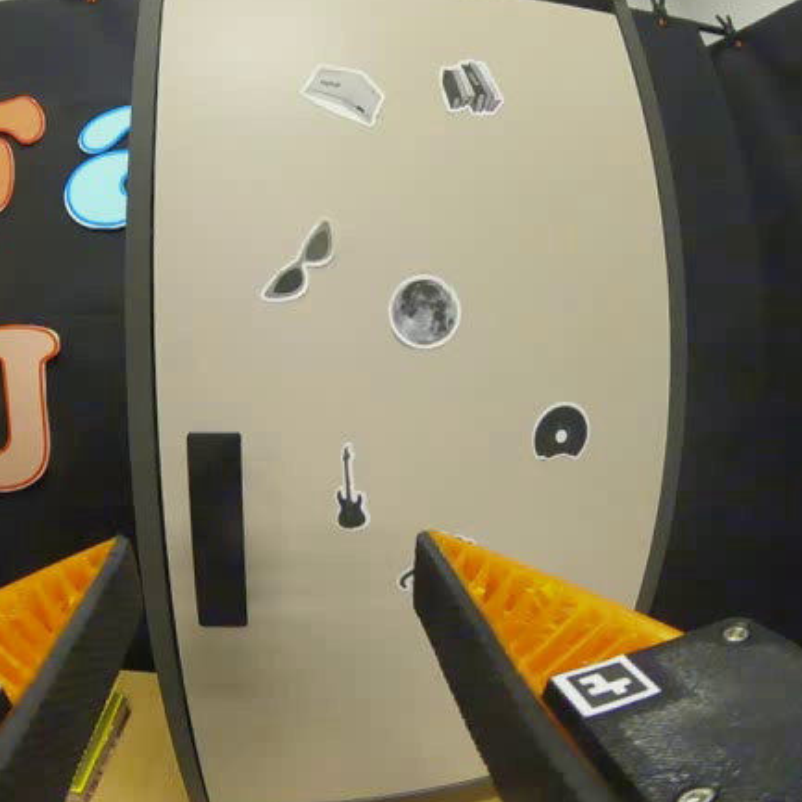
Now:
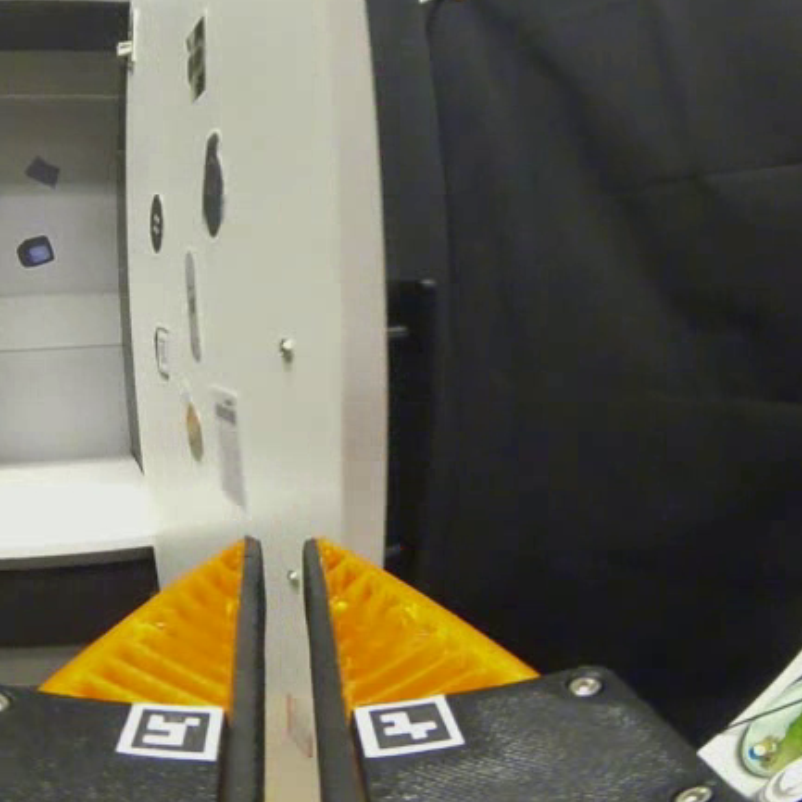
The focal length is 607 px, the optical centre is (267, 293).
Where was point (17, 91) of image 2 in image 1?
hidden
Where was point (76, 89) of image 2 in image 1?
hidden
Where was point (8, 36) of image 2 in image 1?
hidden
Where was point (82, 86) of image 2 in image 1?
hidden
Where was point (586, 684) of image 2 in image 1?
on the gripper
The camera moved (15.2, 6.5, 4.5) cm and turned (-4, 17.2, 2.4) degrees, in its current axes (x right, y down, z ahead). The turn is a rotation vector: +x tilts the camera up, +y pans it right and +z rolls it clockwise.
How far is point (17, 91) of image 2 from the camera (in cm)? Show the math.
Match in image 1: hidden, so can't triangulate
Estimated depth ≈ 72.5 cm
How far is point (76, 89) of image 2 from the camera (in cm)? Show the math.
Match in image 1: hidden, so can't triangulate
Estimated depth ≈ 75.6 cm
